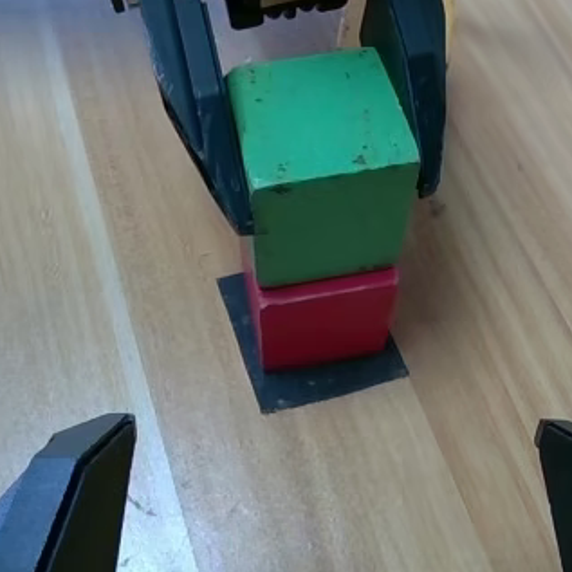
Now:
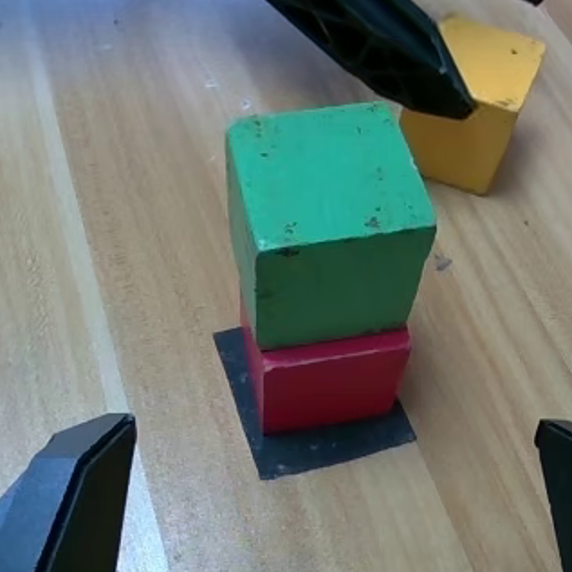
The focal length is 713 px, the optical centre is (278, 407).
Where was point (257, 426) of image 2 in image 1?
[258, 364]
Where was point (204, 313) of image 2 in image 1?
[208, 259]
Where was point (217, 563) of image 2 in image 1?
[221, 490]
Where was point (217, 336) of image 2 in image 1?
[220, 281]
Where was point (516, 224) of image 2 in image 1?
[510, 168]
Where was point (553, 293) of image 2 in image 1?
[544, 234]
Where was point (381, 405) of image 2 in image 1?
[375, 341]
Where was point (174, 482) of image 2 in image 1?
[181, 417]
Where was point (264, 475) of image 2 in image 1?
[265, 409]
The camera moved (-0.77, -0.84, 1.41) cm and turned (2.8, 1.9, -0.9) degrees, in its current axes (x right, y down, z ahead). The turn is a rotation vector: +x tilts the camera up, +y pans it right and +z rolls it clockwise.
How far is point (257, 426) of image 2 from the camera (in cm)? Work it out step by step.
Match in image 1: (258, 364)
Lens distortion: small
Without the rotation = (258, 364) rotated by (-2.8, -1.9, 0.9) degrees = (235, 398)
Disparity in y = 398 - 426 = -28 px
Pixels from centre = 398 - 407 = -9 px
Depth = (focal length * move down - pixels from centre * move ahead) / disparity = (713 * (-0.84) - (-9) * 1.41) / (-28) = (-598.92 - (-12.69)) / (-28) = -586.23 / (-28) = 20.9 cm
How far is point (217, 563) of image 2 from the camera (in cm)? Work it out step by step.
Match in image 1: (221, 490)
Lens distortion: small
Without the rotation = (221, 490) rotated by (-2.8, -1.9, 0.9) degrees = (195, 525)
Disparity in y = 525 - 563 = -38 px
Pixels from centre = 525 - 407 = 118 px
Depth = (focal length * move down - pixels from centre * move ahead) / disparity = (713 * (-0.84) - 118 * 1.41) / (-38) = (-598.92 - 166.38) / (-38) = -765.3 / (-38) = 20.1 cm
